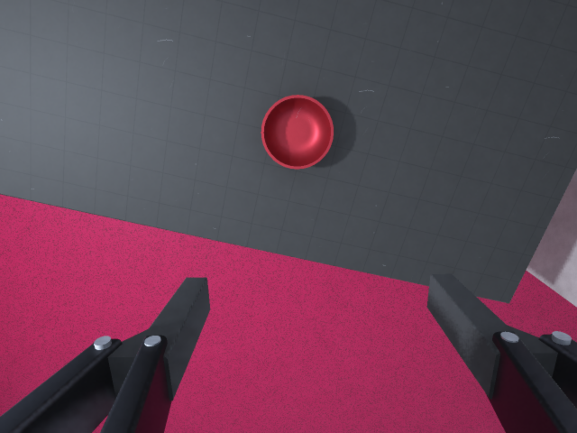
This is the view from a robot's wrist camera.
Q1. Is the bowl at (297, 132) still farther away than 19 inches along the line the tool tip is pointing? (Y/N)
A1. N

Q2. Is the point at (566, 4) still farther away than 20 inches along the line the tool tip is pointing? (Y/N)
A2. N

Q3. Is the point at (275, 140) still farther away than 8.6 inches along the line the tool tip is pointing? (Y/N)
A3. Y

